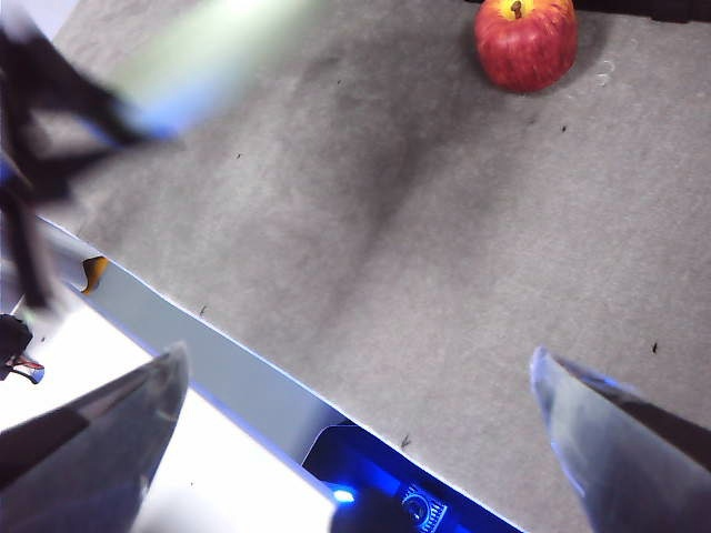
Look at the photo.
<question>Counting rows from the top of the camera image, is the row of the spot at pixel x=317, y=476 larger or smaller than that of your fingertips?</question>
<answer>larger</answer>
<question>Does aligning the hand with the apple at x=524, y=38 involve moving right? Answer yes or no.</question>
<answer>yes</answer>
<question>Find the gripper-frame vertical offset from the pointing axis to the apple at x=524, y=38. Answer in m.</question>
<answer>0.092 up</answer>
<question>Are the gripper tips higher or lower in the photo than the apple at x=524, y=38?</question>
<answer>lower</answer>
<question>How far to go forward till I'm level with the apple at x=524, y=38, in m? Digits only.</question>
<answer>0.249</answer>
